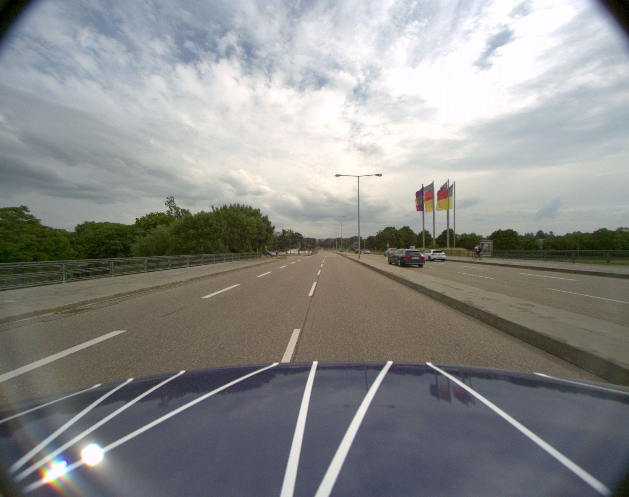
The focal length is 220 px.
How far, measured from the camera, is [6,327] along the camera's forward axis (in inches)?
205

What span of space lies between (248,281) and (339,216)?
164 ft

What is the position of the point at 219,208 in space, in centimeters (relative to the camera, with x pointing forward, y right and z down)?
(3745, -1637, -725)

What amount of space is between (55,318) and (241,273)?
10915 millimetres

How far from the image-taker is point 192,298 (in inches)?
328

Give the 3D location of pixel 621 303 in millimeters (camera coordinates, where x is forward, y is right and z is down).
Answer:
(6496, 8980, 1557)

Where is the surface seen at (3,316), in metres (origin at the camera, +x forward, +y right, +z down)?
(5.75, -8.12, 1.70)

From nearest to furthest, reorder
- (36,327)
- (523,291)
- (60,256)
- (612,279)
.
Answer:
(36,327), (523,291), (612,279), (60,256)

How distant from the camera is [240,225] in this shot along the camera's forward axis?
3099 centimetres

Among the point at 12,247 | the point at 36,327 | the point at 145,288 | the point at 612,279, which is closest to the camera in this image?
the point at 36,327

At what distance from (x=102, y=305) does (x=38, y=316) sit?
1613 millimetres

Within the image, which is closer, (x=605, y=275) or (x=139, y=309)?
(x=139, y=309)

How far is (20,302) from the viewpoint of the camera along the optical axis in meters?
7.19

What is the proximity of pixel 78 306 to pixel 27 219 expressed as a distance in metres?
53.4

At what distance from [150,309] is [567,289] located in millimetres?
15235

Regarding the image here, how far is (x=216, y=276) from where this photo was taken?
49.0ft

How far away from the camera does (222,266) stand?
2086 centimetres

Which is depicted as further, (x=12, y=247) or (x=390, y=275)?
(x=12, y=247)

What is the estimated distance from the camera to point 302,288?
932 cm

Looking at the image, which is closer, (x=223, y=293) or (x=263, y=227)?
(x=223, y=293)

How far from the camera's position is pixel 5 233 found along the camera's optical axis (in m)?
40.9

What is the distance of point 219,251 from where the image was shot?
27.6 m

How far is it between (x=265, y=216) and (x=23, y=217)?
135ft
